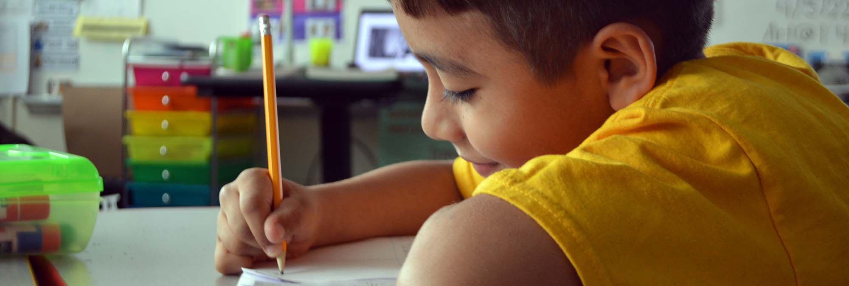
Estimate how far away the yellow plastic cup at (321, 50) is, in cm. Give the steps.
Edge pixels: (321, 37), (321, 67)
Physical span ~ 12.0 cm
Span in the image = 67 - 37 = 30 px
Focal length ~ 750 px
Distance = focal length * physical span / span in the image = 750 * 12.0 / 30 = 300.0 cm
